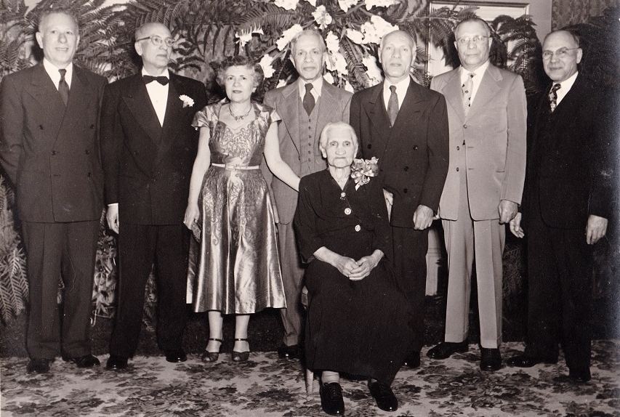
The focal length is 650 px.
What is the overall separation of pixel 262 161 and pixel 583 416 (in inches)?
91.9

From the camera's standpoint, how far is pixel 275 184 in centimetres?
414

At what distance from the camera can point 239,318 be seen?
4094 millimetres

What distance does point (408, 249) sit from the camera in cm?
397

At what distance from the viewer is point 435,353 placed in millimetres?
4176

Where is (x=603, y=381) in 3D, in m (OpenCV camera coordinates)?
(1.70, 1.00, 3.79)

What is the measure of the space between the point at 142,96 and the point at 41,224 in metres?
0.96

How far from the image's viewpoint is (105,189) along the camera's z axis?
4.06 metres

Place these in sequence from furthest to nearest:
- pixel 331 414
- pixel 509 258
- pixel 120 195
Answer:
pixel 509 258 → pixel 120 195 → pixel 331 414

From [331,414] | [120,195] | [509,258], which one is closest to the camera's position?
[331,414]

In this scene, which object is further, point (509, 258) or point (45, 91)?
point (509, 258)

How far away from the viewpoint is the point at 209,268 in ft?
13.1

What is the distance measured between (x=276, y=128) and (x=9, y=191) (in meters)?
2.07

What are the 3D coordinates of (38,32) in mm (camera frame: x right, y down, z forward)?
(-1577, -1025, 3795)

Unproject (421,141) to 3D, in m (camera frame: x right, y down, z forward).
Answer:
(0.67, -0.40, 3.91)

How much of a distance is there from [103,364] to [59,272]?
0.69 metres

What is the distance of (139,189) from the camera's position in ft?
12.9

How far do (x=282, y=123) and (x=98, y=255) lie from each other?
1.83 meters

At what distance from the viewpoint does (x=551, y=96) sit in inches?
153

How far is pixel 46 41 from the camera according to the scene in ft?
12.3

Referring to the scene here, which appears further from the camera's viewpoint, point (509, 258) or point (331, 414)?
point (509, 258)

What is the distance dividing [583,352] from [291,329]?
1.76 meters

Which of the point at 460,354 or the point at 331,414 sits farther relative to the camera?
the point at 460,354
